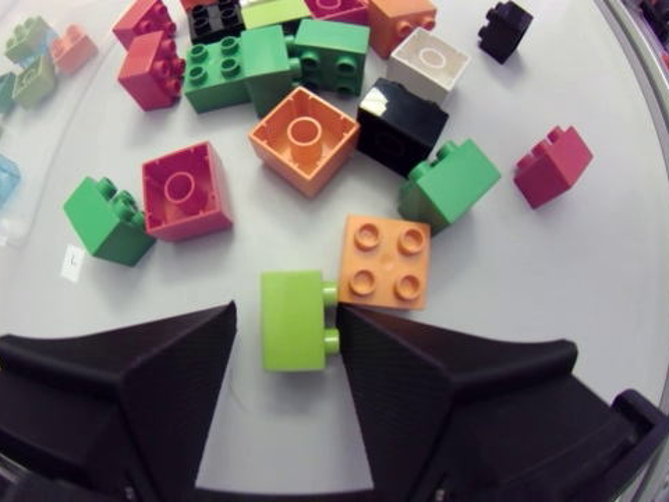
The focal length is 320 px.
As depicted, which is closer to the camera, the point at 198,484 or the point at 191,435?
the point at 191,435

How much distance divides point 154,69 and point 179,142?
4.1 cm

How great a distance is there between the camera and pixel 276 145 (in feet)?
0.420

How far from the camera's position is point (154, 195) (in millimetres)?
115

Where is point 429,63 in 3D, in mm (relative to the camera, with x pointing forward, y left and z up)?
(125, -48, 86)

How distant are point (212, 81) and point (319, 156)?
2.45 inches

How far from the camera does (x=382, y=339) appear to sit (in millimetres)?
71

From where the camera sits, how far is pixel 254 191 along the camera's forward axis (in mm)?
133

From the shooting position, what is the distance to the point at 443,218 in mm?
103

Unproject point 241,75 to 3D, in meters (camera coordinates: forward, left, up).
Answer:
(0.123, 0.040, 0.079)

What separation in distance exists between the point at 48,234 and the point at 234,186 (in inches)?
4.70

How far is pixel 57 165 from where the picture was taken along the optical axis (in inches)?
5.19

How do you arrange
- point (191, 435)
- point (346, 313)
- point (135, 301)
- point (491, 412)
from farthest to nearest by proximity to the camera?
1. point (135, 301)
2. point (346, 313)
3. point (191, 435)
4. point (491, 412)

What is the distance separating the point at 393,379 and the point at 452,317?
0.072m

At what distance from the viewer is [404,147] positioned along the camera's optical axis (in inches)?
4.52

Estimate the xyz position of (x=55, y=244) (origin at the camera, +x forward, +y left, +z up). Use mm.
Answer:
(124, 152, 0)

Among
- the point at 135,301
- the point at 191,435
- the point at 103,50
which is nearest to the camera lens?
the point at 191,435

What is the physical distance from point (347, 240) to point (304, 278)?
2.3 cm

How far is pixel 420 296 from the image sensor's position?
10.9 cm

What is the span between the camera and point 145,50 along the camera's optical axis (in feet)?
0.365

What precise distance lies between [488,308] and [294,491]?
0.382 ft

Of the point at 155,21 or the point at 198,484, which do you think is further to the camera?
the point at 155,21

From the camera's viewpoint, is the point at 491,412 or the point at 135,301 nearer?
the point at 491,412
